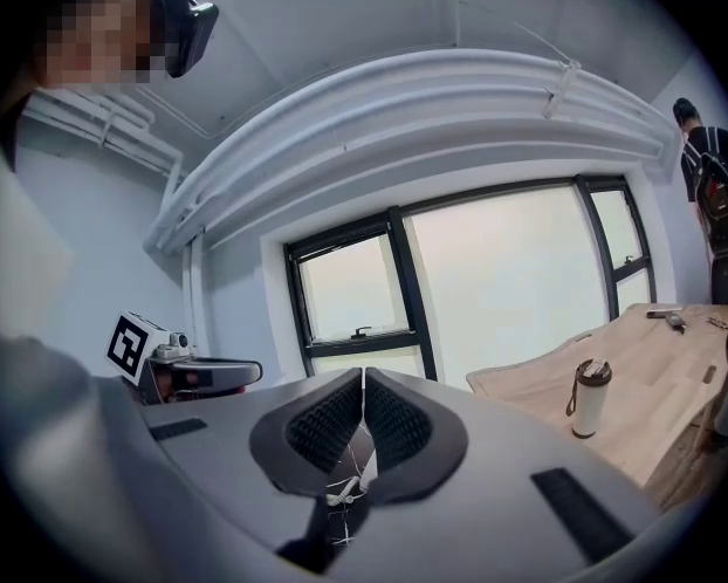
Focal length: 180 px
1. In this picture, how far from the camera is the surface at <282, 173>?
Looks like 80.1cm.
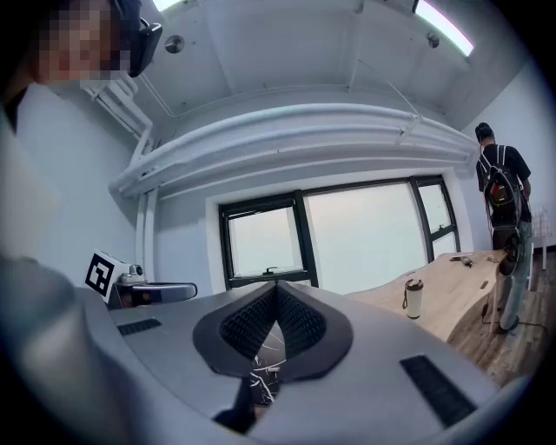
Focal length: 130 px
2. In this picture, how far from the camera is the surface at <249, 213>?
Looks like 143.4cm.
